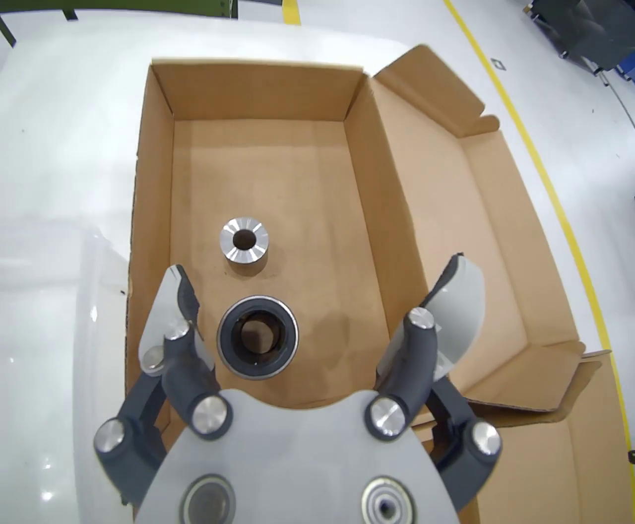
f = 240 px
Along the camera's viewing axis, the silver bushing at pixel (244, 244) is 19.3 centimetres out.
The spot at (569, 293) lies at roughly 100.2 centimetres from the camera.
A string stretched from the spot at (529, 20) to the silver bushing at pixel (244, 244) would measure 340.4 centimetres.
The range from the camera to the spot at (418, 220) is 19.8 centimetres.
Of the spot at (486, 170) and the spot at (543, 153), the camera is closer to the spot at (486, 170).
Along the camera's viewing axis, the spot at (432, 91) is 26.4 centimetres out.
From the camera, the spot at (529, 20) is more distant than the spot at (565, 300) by 158.0 centimetres.
